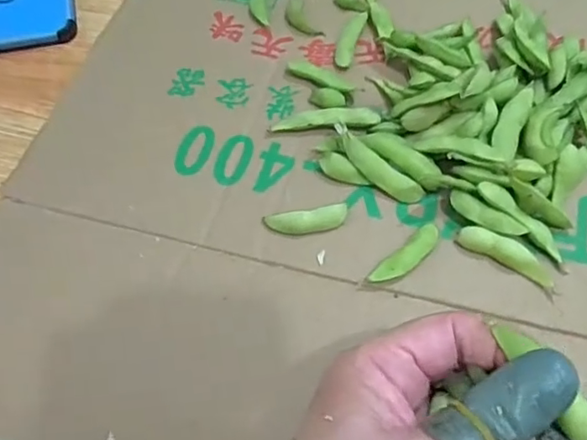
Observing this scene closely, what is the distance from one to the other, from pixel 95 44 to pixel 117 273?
0.17 m

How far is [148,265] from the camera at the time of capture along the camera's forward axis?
307 mm

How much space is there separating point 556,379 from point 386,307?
0.359 feet

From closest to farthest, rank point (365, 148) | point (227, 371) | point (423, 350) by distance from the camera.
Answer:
point (423, 350)
point (227, 371)
point (365, 148)

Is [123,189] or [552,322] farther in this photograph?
[123,189]

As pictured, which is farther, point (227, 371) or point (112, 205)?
point (112, 205)

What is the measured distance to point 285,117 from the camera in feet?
1.13

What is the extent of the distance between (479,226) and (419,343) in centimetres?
10.7

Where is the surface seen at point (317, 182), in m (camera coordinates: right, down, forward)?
(0.013, -0.021, 0.323)

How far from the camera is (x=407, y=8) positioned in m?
0.39

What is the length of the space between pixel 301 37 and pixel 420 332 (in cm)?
23.3

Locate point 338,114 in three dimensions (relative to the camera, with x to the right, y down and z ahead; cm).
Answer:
(2.6, -6.0, 33.5)

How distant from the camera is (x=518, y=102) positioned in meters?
0.31

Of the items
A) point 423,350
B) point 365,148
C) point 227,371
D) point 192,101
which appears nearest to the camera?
point 423,350

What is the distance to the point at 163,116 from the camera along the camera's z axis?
1.146 feet

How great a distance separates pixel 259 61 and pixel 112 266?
0.513 feet

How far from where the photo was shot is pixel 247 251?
0.31 metres

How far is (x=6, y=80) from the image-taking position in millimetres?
377

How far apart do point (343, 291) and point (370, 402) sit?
10.1cm

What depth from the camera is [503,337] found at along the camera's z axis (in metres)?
0.21

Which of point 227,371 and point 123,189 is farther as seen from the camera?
point 123,189

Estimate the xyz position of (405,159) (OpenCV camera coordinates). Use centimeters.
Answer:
(6.0, -3.2, 31.2)

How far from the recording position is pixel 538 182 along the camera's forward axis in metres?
0.31
